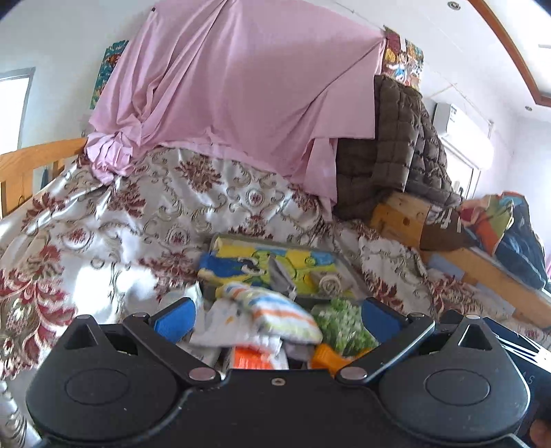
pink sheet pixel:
<234, 86>
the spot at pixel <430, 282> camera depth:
54.3 cm
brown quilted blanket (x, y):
<389, 148>
